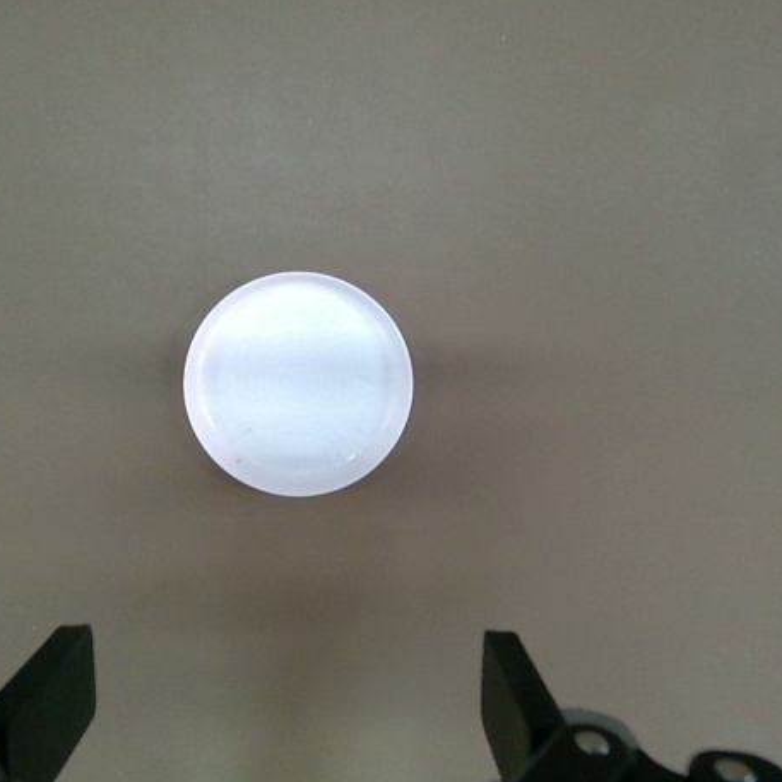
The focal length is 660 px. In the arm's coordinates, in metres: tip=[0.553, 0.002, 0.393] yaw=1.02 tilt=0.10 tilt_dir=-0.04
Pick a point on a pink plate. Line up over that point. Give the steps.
Pink plate: at (298, 382)
Where the gripper would land: (295, 380)
Gap right in the image ≈ 0.002 m
Gap up in the image ≈ -0.002 m
Image right, in the arm's axes = (cos(yaw), sin(yaw)) = (cos(1.02), sin(1.02)) = (0.523, 0.852)
Image up, in the arm's axes = (-sin(yaw), cos(yaw)) = (-0.852, 0.523)
Move = gap right × image right + gap up × image up = 0.002 × (0.523, 0.852) + (-0.002) × (-0.852, 0.523) = (0.003, 0.001) m
Target = tip + move = (0.553, 0.002) + (0.003, 0.001) = (0.556, 0.003) m
Length of the move = √(0.003² + 0.001²) = 0.003 m
Lined up to begin with (within 0.02 m)? 0.003 < 0.02, so yes
